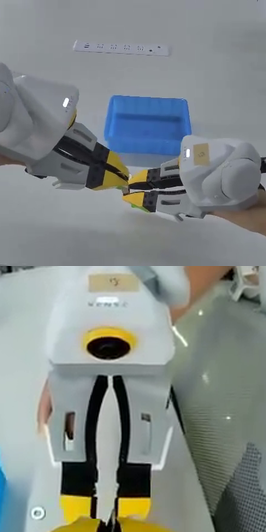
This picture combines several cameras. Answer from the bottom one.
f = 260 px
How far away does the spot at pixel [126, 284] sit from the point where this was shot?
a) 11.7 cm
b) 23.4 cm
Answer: a
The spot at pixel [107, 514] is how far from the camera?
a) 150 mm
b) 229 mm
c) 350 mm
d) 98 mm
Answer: b
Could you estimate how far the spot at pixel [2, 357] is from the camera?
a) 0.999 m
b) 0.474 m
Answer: b
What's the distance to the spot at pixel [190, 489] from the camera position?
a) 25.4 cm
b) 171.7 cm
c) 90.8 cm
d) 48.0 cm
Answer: a
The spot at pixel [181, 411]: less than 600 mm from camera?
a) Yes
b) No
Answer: a
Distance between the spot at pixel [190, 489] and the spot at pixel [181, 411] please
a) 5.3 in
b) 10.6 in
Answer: a
